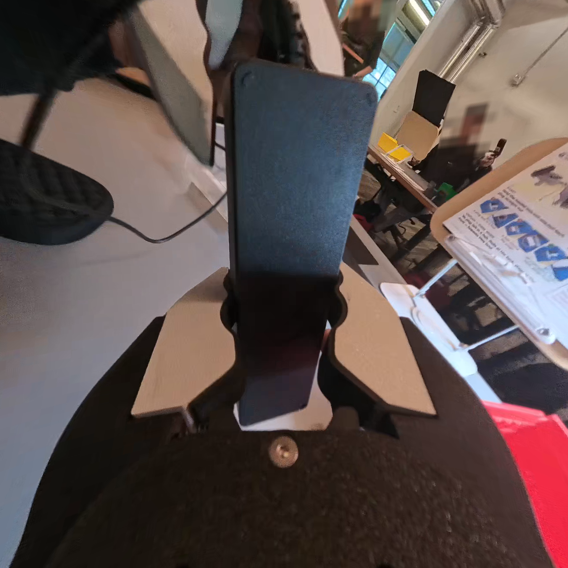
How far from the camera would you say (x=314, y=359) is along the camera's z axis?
0.398 feet

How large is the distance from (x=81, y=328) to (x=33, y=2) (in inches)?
9.09

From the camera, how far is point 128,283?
267 millimetres

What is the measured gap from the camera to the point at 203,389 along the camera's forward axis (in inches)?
2.57

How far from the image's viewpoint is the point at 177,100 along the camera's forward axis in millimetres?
87

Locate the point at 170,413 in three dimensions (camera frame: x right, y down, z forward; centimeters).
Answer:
(-2.9, 3.3, 6.0)

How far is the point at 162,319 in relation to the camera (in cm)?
8.9

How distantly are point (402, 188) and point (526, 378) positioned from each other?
1527 mm

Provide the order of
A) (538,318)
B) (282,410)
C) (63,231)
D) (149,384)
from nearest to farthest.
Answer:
(149,384), (282,410), (63,231), (538,318)

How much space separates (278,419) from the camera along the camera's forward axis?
0.818 feet

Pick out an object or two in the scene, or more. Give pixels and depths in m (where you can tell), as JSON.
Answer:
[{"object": "flat dark rectangular hub", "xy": [298, 172], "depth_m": 0.077}, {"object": "thin cable", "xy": [159, 241]}]

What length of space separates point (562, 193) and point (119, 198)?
2.183ft

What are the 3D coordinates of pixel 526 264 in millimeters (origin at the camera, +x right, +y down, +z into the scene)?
(379, -31, 372)

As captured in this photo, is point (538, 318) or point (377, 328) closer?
point (377, 328)

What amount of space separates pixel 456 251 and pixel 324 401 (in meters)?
0.352

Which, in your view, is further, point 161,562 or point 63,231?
point 63,231

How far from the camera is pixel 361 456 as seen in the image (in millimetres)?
49

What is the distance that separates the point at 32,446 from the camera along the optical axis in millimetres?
163
